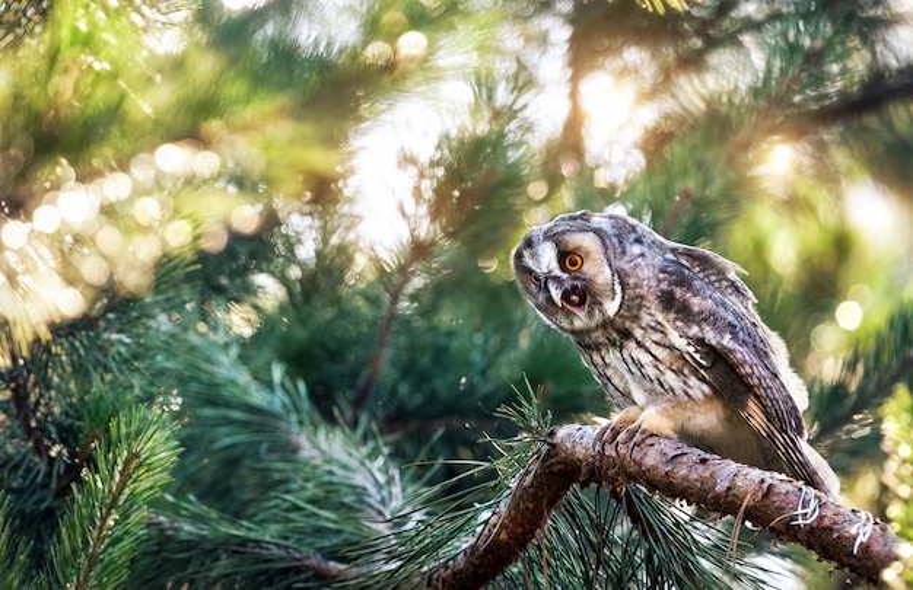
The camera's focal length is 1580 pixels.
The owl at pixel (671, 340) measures 15.4 cm across.
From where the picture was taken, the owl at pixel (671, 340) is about 118.8 cm away.
